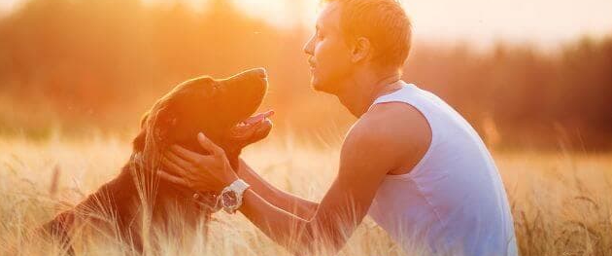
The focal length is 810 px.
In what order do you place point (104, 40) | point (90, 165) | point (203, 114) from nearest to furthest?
point (203, 114) < point (90, 165) < point (104, 40)

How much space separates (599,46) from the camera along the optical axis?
2913cm

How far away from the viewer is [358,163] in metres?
4.14

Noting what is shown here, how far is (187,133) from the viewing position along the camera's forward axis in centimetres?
486

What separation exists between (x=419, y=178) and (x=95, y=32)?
42118 mm

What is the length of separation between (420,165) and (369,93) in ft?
2.17

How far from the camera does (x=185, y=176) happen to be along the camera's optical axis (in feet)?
15.1

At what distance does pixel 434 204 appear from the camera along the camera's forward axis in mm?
4193

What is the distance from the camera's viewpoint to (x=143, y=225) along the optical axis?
14.2 feet

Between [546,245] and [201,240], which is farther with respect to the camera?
[546,245]

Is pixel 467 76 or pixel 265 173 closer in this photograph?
pixel 265 173

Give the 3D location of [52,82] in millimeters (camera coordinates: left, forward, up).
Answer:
(13313, 42868, 2410)

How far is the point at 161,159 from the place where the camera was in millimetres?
4672

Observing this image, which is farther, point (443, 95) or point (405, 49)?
point (443, 95)

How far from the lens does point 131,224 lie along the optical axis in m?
4.62

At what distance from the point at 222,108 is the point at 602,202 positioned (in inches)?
116

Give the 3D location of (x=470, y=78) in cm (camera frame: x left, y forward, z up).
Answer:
(-653, 3191, 196)

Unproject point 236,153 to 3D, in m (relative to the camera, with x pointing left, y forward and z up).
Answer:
(0.43, 5.08, -0.16)

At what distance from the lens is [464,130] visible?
14.2 feet

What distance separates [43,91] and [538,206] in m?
39.1

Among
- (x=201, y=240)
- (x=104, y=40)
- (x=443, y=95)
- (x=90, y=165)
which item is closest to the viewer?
(x=201, y=240)

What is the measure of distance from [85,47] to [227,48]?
25.1 ft

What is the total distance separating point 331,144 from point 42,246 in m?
3.39
